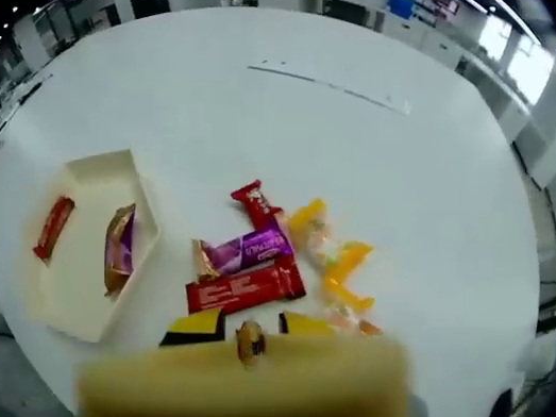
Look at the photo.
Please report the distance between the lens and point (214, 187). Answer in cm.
Point (214, 187) sits about 21.6 cm away.
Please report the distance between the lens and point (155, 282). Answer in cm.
Point (155, 282) sits about 16.7 cm away.
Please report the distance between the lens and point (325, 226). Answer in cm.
Point (325, 226) sits about 18.7 cm away.
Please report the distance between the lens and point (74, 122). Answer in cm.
Point (74, 122) sits about 26.5 cm away.
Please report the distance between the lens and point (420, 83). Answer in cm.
Point (420, 83) sits about 39.3 cm away.
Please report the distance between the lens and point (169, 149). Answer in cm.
Point (169, 149) sits about 23.6 cm away.
